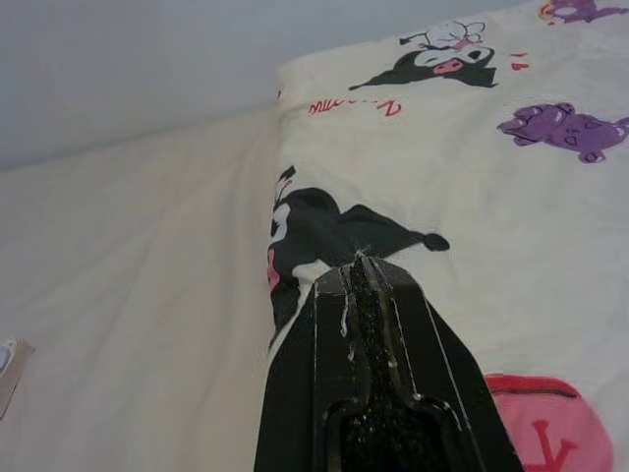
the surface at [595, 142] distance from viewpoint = 305mm
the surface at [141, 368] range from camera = 303mm
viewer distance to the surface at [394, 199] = 300mm
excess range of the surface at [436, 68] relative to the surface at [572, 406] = 353mm
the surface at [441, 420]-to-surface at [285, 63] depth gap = 677mm
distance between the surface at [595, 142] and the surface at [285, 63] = 565mm
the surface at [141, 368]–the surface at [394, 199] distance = 229mm
